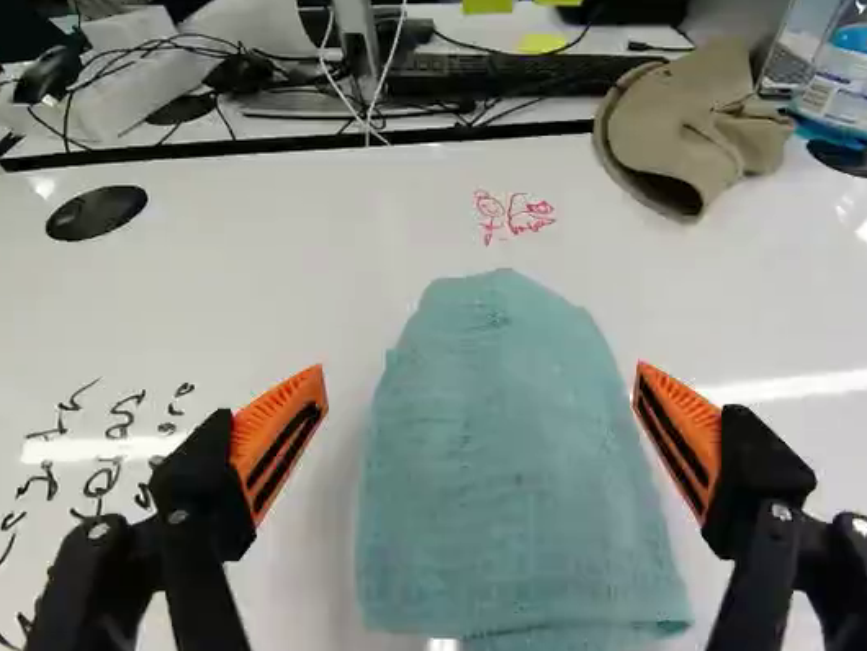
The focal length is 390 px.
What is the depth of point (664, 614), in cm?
15.2
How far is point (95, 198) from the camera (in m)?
0.39
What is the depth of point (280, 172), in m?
0.43
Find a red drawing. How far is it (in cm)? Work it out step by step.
Location: (527, 215)
Endpoints: (481, 218), (548, 203)
Span in pixels = sqrt((548 - 481)^2 + (218 - 203)^2) = 69 px
Actual span ≈ 7.1 cm
Distance = focal length * actual span / span in pixels = 390 * 7.1 / 69 = 40.1 cm
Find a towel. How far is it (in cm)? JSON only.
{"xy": [512, 530], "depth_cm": 14.9}
